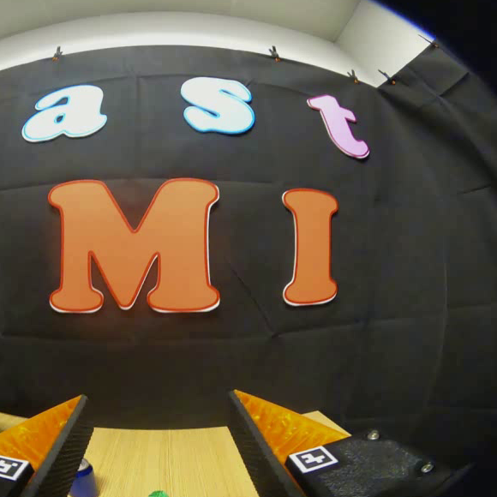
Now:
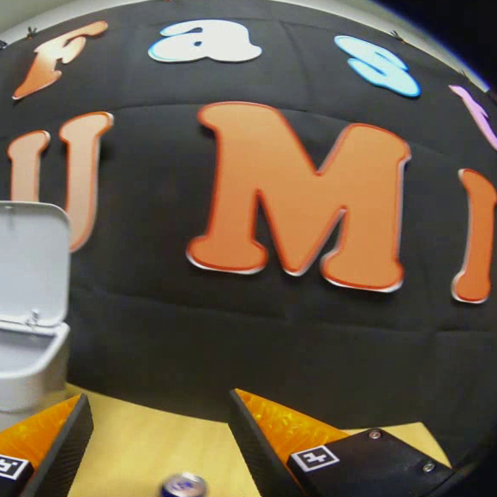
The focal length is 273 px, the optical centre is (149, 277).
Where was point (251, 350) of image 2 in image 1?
[111, 366]
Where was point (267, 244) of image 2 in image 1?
[103, 289]
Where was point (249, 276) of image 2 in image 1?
[95, 313]
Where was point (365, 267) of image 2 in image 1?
[182, 296]
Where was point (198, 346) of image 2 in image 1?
[72, 367]
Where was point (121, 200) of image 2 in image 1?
[1, 267]
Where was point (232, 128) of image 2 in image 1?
[70, 206]
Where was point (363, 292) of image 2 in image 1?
[187, 314]
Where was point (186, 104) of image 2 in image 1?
[42, 184]
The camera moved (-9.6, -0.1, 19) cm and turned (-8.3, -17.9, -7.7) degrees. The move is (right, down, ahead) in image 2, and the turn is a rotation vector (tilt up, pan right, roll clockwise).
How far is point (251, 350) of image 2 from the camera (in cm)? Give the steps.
In image 1: (111, 366)
Lens distortion: too large to triangulate
Estimated depth ≈ 42.7 cm
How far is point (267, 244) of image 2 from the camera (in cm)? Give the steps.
In image 1: (103, 289)
Lens distortion: too large to triangulate
Estimated depth ≈ 38.1 cm
